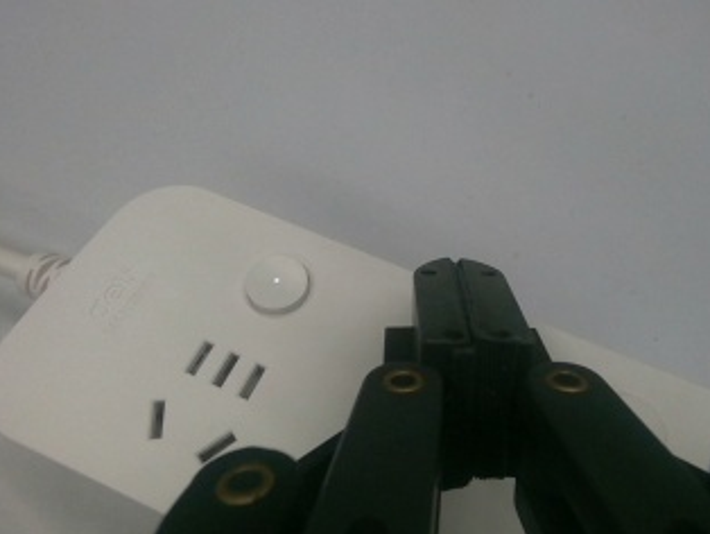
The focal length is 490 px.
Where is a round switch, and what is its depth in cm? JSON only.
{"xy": [274, 281], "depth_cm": 11.0}
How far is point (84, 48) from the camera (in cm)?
18.6
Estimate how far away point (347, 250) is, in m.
0.117
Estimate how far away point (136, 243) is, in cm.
11.4
